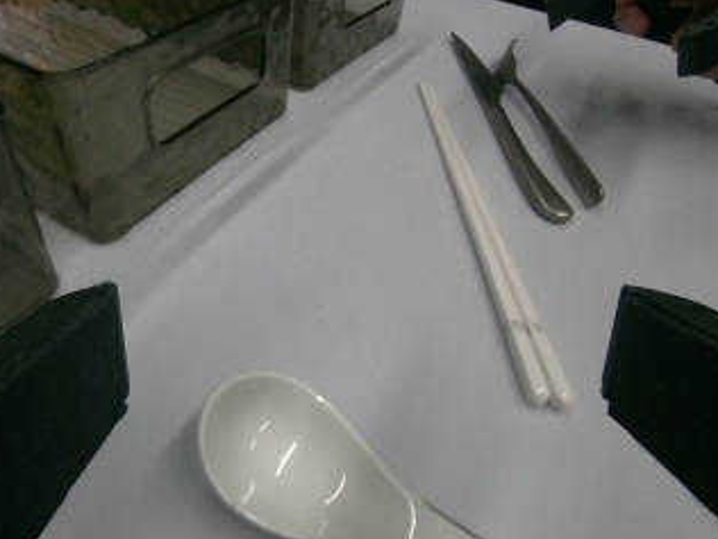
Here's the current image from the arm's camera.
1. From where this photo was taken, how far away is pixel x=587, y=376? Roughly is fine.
Roughly 20 centimetres
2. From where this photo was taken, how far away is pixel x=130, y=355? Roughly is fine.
Roughly 17 centimetres
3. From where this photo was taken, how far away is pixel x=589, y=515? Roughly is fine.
Roughly 16 centimetres
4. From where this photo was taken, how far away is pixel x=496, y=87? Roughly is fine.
Roughly 35 centimetres
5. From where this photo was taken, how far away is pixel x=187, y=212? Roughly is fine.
Roughly 23 centimetres
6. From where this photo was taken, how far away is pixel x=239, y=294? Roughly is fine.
Roughly 20 centimetres
